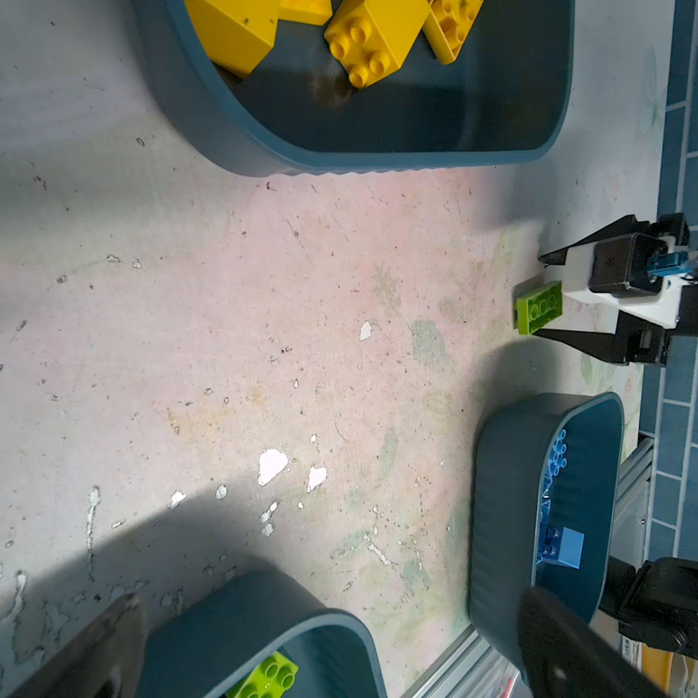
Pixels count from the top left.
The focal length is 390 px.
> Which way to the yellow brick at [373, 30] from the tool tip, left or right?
Right, no doubt.
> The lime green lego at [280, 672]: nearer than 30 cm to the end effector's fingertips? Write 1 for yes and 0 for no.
1
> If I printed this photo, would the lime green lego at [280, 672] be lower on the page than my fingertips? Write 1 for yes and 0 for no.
1.
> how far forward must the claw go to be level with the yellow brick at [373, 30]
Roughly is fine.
Looks like 7 in.
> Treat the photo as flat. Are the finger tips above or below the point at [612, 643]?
In the photo, the finger tips are above the point at [612, 643].
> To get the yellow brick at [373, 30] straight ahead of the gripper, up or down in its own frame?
Go up.
